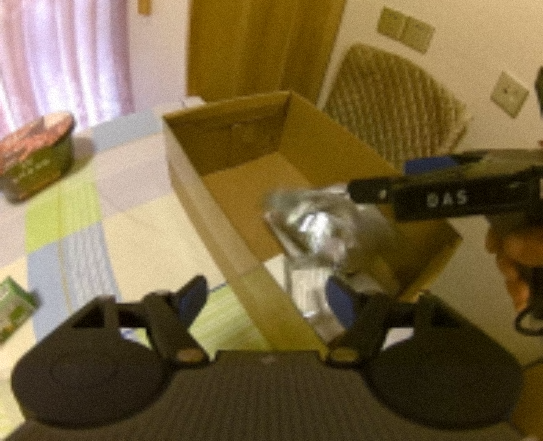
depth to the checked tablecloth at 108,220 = 334 mm
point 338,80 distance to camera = 708 mm
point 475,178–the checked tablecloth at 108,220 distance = 414 mm
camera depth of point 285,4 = 517 mm
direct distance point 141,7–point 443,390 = 1025 mm
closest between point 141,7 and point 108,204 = point 108,204
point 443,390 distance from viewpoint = 40 mm
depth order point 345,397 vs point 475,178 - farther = point 475,178
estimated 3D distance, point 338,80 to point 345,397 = 834 mm
